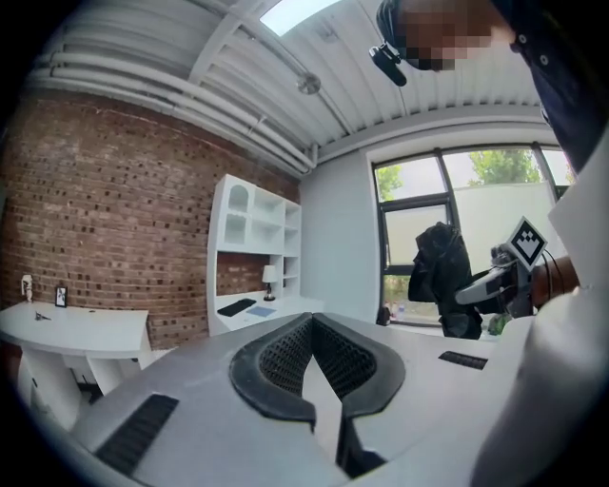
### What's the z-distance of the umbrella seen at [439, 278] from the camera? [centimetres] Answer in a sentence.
Seen from the camera, the umbrella seen at [439, 278] lies at a depth of 19.8 cm.

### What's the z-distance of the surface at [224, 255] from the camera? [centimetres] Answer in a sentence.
Seen from the camera, the surface at [224, 255] lies at a depth of 133.8 cm.

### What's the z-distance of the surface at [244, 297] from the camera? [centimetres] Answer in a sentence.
Seen from the camera, the surface at [244, 297] lies at a depth of 138.9 cm.

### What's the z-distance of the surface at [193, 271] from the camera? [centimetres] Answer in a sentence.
Seen from the camera, the surface at [193, 271] lies at a depth of 109.3 cm.

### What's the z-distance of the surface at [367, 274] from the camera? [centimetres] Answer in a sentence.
Seen from the camera, the surface at [367, 274] lies at a depth of 153.3 cm.

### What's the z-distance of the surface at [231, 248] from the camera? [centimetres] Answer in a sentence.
Seen from the camera, the surface at [231, 248] lies at a depth of 110.6 cm.

